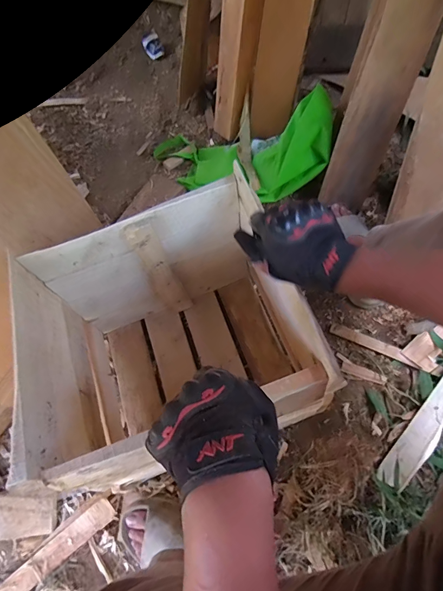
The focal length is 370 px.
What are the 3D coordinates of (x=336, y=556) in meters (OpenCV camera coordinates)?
(0.204, 0.462, 0.649)

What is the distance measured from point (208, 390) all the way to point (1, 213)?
0.538m

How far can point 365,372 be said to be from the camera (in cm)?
81.9

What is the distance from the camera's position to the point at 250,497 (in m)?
0.239

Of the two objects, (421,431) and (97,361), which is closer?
(421,431)

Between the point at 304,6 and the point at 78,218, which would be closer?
the point at 78,218

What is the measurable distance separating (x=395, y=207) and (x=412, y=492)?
59.8 centimetres

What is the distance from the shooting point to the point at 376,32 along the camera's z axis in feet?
2.475

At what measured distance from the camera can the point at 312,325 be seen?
0.473 m

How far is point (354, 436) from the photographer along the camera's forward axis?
76.1cm

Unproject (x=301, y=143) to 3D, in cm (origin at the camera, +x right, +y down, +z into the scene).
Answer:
(20.4, -38.8, 93.7)

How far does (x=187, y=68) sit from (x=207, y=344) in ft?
3.298

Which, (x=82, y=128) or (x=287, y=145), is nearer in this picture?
(x=287, y=145)

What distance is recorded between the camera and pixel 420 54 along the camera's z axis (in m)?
0.714

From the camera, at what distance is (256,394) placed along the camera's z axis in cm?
30.7

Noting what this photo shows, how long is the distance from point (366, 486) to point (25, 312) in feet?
2.260

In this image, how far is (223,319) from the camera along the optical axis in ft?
2.993

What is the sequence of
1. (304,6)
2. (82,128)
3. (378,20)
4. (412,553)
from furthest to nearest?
1. (82,128)
2. (304,6)
3. (378,20)
4. (412,553)

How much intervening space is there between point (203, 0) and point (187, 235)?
94.0 centimetres

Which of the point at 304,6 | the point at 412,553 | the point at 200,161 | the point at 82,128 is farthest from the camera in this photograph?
the point at 82,128

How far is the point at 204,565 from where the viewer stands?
0.223m

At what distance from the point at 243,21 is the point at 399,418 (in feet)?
3.338

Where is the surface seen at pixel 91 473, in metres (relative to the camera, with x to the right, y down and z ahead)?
(-0.166, 0.226, 0.467)
